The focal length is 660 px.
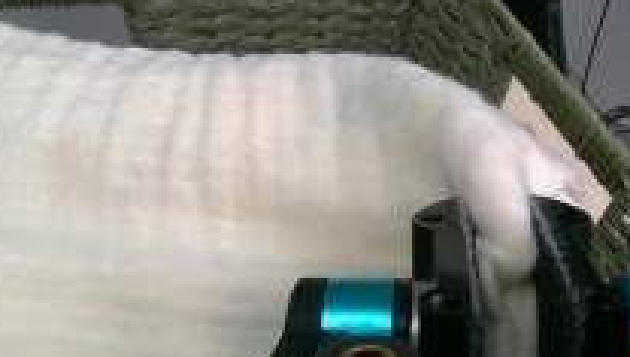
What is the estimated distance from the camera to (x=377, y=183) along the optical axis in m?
0.140

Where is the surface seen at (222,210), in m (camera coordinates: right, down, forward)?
(-0.019, 0.007, 0.145)

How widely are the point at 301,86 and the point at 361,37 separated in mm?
213

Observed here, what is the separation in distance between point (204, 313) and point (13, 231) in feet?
0.137

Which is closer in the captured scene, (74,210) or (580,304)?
(580,304)

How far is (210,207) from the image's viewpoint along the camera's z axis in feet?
0.475

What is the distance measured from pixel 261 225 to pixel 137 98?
0.042 metres

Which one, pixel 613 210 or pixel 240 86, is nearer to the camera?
pixel 240 86

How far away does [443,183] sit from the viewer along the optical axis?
0.412ft

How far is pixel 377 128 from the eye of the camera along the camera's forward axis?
0.143m

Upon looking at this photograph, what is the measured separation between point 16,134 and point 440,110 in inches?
3.51

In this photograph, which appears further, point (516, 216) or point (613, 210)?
point (613, 210)

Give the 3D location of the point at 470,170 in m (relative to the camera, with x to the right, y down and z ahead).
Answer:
(0.027, -0.001, 0.110)

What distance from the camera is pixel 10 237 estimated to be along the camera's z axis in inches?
5.72

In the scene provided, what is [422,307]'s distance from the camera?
0.077 meters

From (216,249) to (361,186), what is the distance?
0.108ft

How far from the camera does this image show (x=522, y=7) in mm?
1245

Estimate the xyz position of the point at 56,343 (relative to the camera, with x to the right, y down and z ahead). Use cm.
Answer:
(-5.3, 3.5, 14.6)

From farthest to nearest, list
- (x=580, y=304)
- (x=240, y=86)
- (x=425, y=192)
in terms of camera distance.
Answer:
(x=240, y=86) > (x=425, y=192) > (x=580, y=304)

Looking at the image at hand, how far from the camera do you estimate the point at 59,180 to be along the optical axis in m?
0.148

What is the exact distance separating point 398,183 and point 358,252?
17 mm

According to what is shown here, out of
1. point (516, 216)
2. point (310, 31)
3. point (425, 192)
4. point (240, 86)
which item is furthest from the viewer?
point (310, 31)

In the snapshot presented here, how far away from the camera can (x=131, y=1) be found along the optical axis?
29.5 cm
